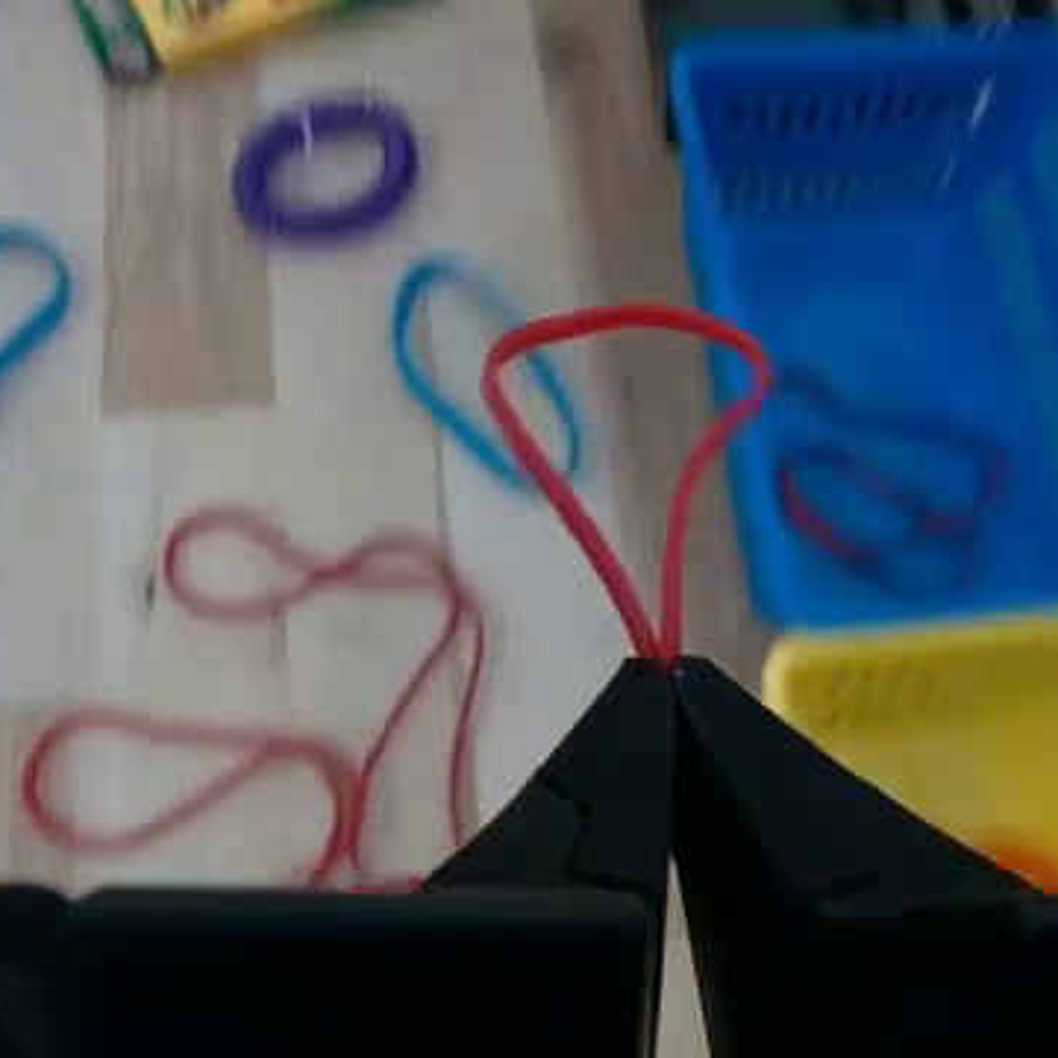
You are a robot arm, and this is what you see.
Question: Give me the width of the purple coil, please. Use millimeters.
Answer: 53 mm

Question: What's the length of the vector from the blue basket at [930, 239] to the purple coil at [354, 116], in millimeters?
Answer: 181 mm

